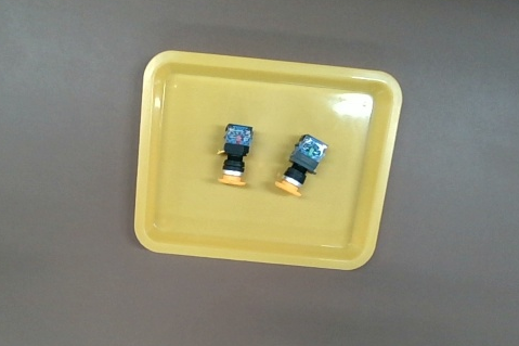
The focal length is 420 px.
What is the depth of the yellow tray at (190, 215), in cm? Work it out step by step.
True size ≈ 33.6 cm
Edges: (139, 149), (388, 172)
Size in pixels = √((388 - 139)² + (172 - 149)²) = 250 px
Distance = focal length × true size / size in pixels = 420 × 33.6 / 250 = 56.4 cm
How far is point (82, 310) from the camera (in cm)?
63.3
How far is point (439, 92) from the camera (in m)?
0.561
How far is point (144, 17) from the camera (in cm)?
54.7
